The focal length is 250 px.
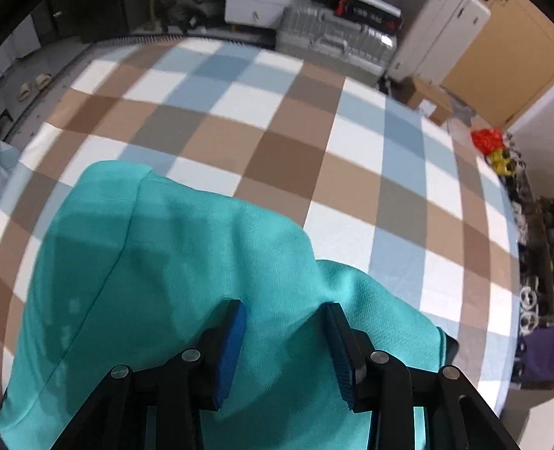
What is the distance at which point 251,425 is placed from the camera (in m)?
0.092

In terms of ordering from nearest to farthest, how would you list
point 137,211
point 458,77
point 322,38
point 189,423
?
point 189,423
point 137,211
point 322,38
point 458,77

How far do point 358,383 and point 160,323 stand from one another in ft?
0.328

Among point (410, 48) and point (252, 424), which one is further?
point (410, 48)

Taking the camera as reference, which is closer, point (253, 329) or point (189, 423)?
point (189, 423)

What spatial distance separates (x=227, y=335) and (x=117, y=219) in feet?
0.350

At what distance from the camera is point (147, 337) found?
10.8 centimetres

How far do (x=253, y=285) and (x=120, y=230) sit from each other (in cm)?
9.2

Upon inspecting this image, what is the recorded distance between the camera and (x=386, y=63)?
2.421 feet

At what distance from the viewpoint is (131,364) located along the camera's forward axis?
0.101 m

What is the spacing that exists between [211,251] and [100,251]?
7.6cm

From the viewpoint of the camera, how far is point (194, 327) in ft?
0.368

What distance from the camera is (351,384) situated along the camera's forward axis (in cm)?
6.5

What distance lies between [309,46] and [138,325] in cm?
104.0

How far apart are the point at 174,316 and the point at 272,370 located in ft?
0.187

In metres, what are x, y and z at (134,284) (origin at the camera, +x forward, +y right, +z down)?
(0.120, -0.081, 0.032)

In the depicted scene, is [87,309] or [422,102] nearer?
[87,309]

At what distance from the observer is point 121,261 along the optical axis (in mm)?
126

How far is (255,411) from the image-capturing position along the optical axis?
0.096 meters

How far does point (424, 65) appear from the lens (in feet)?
2.682

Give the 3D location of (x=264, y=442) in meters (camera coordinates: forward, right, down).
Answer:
(0.088, -0.008, 0.109)

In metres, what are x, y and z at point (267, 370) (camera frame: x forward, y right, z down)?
(0.106, -0.005, 0.071)

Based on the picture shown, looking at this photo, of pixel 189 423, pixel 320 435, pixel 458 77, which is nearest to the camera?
pixel 189 423
